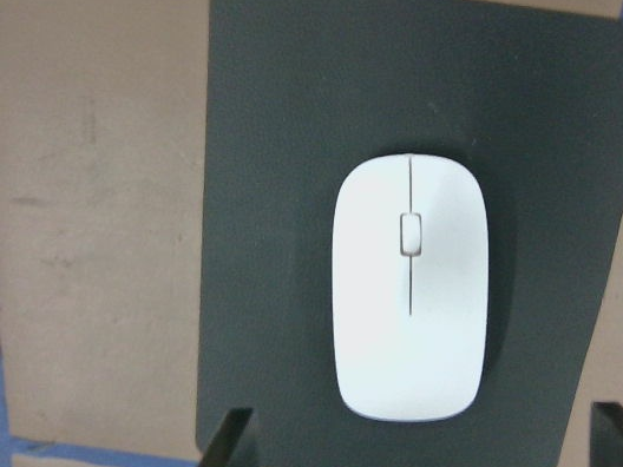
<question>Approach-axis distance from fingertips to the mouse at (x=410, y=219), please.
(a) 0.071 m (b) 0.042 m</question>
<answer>(b) 0.042 m</answer>
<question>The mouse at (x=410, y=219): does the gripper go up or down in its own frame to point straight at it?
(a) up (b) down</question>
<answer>(a) up</answer>
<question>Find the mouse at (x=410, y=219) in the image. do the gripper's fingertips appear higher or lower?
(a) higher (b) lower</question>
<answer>(b) lower</answer>
